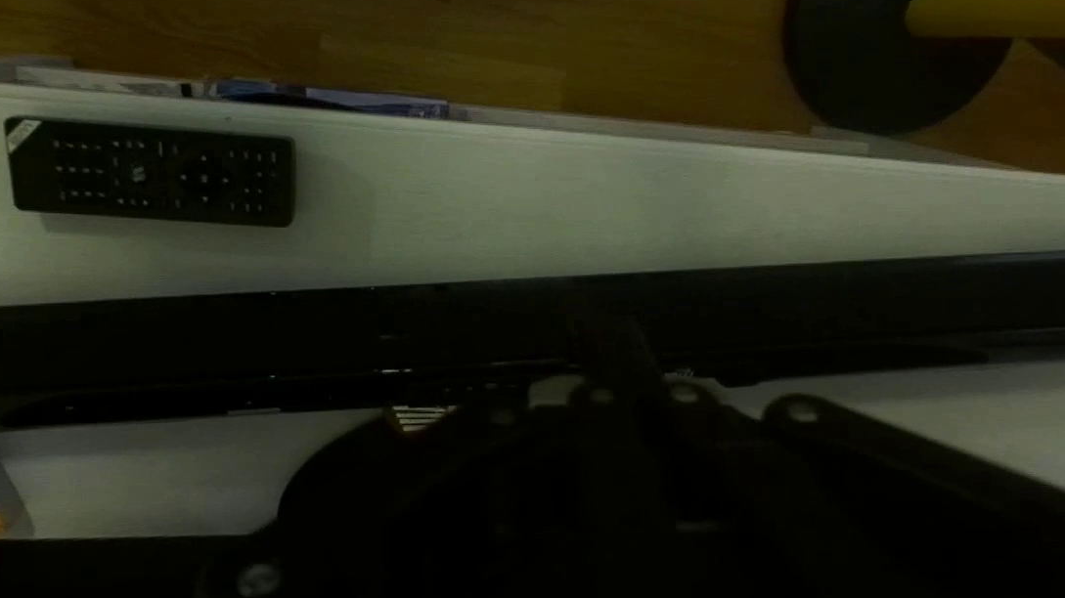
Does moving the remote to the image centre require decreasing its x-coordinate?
no
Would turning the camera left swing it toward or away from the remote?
toward
